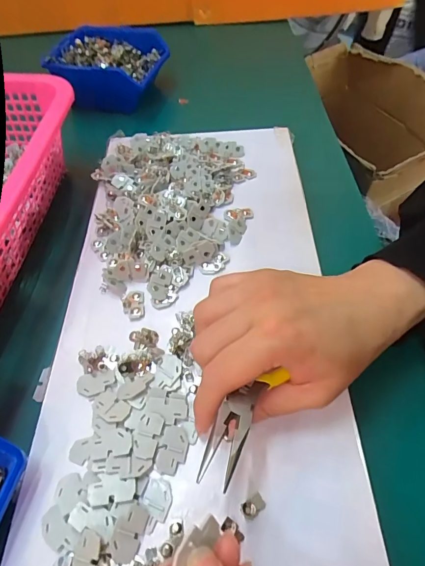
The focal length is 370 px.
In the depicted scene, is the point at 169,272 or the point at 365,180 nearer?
the point at 169,272

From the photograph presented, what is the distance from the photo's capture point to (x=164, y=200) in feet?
1.124

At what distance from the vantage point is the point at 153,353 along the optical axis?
268 mm

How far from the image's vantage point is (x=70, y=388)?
259 mm

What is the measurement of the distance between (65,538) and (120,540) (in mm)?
32

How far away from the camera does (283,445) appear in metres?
0.229

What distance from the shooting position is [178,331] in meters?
0.278

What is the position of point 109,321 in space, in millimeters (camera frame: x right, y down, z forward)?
(-80, 30, 290)

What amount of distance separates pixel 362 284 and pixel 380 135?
0.934 metres

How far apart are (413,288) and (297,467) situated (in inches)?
5.14

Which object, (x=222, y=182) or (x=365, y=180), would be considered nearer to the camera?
(x=222, y=182)

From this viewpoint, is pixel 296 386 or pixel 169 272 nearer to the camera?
pixel 296 386

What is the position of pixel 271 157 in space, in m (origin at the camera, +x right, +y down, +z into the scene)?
(0.061, -0.132, 0.391)

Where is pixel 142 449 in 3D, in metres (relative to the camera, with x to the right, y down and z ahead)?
(-0.043, 0.101, 0.226)

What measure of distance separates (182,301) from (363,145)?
947 millimetres

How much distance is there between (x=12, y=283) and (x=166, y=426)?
194 mm

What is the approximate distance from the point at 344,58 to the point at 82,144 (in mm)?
728

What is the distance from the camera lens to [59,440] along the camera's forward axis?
239mm

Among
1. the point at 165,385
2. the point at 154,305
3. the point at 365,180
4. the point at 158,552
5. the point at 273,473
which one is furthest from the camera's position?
the point at 365,180

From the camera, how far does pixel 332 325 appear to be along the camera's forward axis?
204 mm

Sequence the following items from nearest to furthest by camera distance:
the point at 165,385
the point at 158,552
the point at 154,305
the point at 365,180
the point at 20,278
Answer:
1. the point at 158,552
2. the point at 165,385
3. the point at 154,305
4. the point at 20,278
5. the point at 365,180

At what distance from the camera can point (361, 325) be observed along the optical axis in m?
0.211

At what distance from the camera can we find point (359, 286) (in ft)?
0.765
